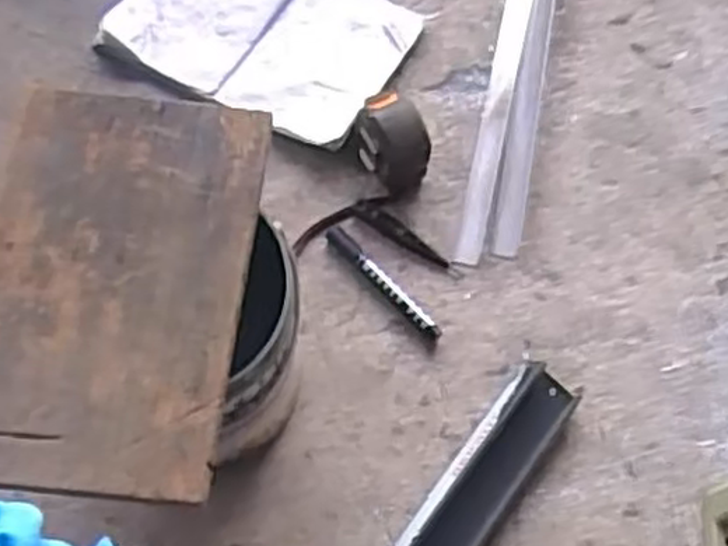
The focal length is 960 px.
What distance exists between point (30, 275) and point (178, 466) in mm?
172

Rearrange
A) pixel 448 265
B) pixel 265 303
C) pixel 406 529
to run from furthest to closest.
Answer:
pixel 448 265
pixel 406 529
pixel 265 303

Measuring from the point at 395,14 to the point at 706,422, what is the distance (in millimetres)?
518

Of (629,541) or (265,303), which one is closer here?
(265,303)

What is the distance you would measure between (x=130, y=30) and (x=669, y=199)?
576 mm

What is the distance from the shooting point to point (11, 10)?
3.417 ft

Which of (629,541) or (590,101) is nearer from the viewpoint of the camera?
(629,541)

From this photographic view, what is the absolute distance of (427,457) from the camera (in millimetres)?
831

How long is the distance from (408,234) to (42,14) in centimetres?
46.6

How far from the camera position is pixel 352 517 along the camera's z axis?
0.809 m

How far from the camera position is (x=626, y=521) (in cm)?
81.0

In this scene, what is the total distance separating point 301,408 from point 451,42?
0.426 metres

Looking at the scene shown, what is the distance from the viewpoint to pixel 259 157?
0.705 meters

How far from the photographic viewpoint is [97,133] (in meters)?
0.705

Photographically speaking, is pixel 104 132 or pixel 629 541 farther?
pixel 629 541

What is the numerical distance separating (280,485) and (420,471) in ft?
0.395

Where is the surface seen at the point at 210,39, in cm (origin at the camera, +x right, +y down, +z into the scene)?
(-16.0, -24.5, 101.6)

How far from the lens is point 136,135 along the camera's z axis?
2.316 feet

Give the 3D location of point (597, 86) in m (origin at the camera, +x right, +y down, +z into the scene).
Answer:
(0.245, -0.196, 1.006)

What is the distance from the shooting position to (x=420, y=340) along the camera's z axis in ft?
2.887

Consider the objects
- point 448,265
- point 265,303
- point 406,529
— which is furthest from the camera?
point 448,265

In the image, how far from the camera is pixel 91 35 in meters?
1.009

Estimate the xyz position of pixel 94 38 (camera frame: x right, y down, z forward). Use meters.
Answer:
(-0.280, -0.244, 1.009)
